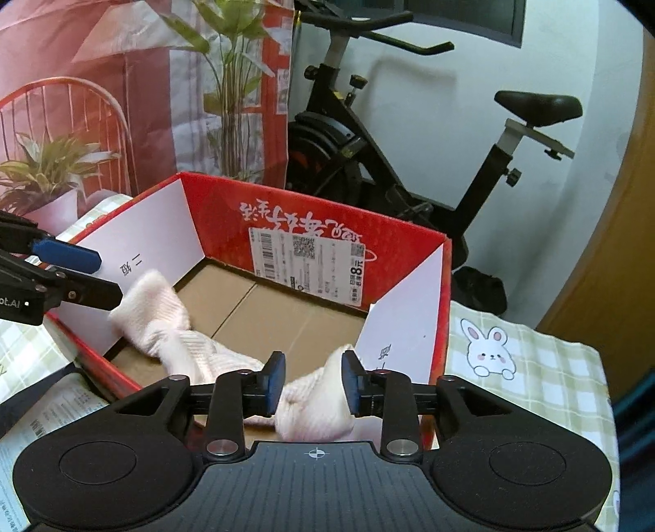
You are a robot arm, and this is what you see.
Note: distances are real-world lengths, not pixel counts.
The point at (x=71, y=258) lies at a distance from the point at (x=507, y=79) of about 46.4 inches.
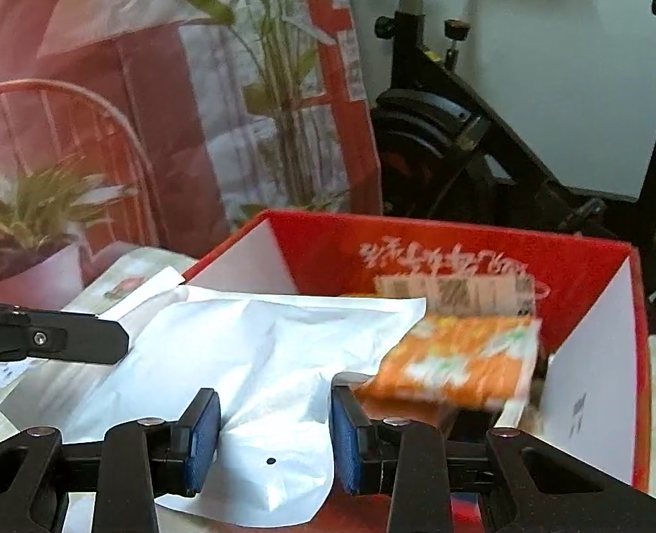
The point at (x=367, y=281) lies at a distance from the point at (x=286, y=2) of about 25.1 inches.
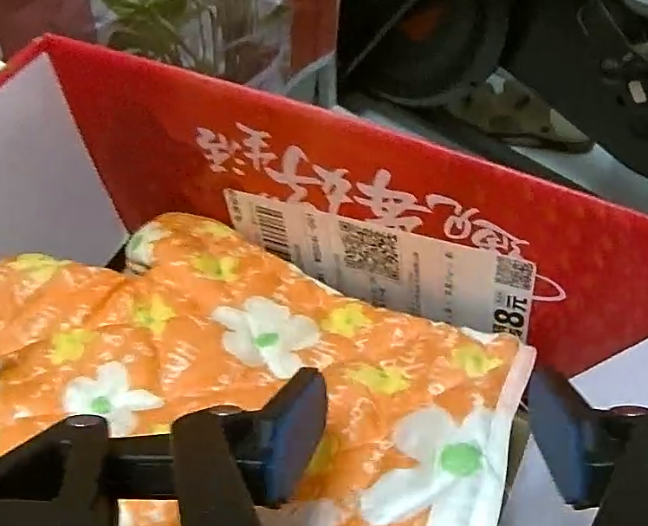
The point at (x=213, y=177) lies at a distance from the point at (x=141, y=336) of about 3.4 inches.
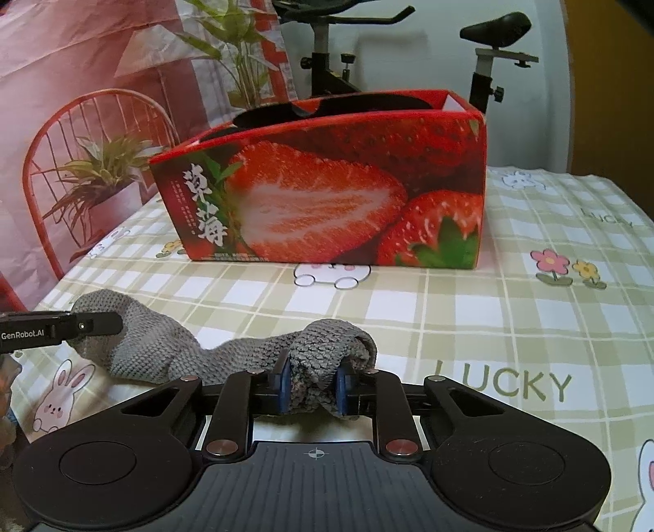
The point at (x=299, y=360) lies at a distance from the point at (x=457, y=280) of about 6.5 inches.
